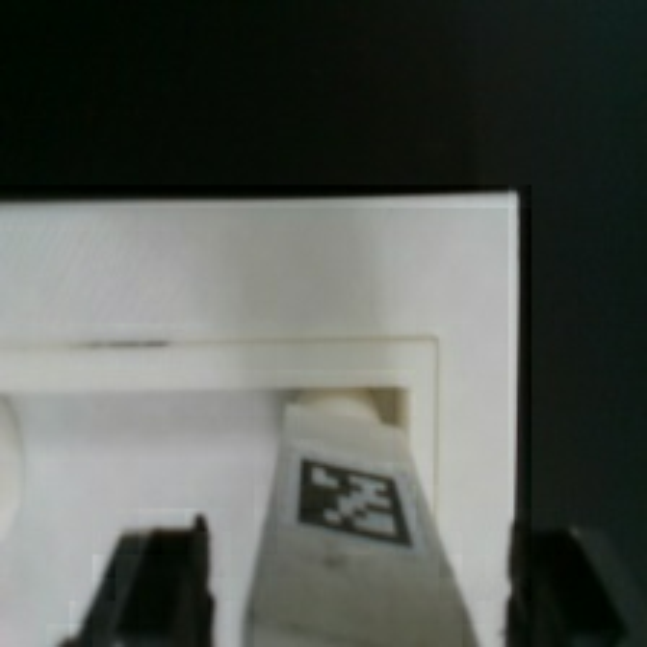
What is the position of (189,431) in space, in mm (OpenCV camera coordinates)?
(-44, 20, 144)

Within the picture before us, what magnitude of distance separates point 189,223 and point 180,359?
20 millimetres

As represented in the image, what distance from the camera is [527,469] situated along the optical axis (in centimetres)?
14.8

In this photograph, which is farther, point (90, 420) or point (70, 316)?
point (90, 420)

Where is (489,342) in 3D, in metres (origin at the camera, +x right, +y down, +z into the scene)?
(0.041, 0.003, 0.116)

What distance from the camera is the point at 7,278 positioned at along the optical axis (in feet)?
0.375

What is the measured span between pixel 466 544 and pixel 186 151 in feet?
0.336

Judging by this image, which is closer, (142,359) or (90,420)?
(142,359)

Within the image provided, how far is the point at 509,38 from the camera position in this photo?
139mm

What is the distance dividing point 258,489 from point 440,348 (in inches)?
2.54

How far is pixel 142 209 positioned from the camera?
11.3 cm

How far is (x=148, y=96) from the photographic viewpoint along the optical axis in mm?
138

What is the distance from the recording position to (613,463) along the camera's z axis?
0.149m

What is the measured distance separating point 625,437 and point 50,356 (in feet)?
0.561

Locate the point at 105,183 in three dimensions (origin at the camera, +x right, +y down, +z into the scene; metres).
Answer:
(-0.068, -0.023, 0.139)

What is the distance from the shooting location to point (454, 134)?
141mm

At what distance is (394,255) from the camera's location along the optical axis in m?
0.115

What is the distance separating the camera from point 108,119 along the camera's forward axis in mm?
138

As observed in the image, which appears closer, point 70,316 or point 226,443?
point 70,316

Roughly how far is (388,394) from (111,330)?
0.072 metres
